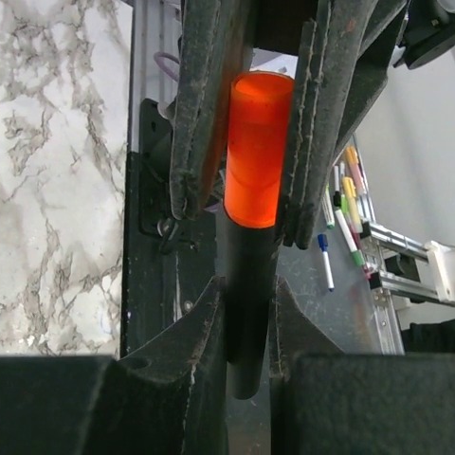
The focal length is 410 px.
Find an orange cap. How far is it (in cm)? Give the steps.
Pixel: (262, 89)
Edges: (245, 227), (264, 72)
Apparent size = sqrt((264 - 245)^2 + (227 - 72)^2) = 156 px
True size ≈ 3.7 cm
Depth = focal length * true size / apparent size = 410 * 3.7 / 156 = 9.7 cm
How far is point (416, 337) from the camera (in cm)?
107.0
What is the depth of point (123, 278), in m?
0.448
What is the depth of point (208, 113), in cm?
7.4
